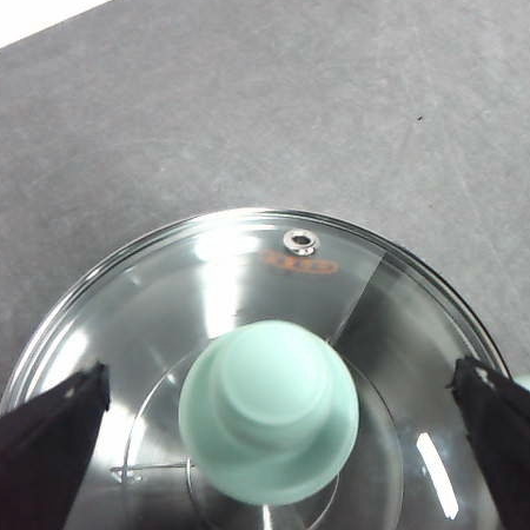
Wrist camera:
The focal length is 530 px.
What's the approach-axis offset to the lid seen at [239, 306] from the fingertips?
7.8 centimeters in the pointing direction.

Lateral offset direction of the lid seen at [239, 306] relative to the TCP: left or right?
Left.

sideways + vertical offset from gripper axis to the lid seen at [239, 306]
It's 1.8 centimeters left and 2.1 centimeters down in the gripper's frame.

